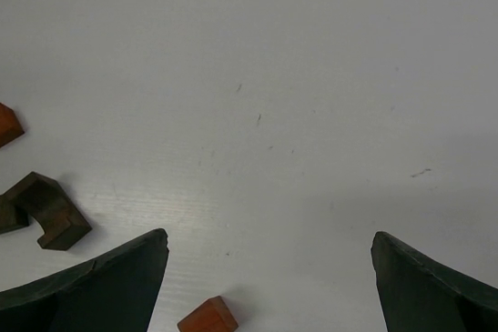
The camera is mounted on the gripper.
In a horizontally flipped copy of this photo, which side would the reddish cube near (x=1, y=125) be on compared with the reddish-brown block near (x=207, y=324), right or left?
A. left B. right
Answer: B.
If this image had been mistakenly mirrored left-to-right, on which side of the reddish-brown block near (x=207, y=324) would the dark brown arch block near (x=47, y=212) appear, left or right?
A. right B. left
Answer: A.
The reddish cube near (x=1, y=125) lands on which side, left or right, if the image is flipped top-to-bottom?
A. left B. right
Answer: A.
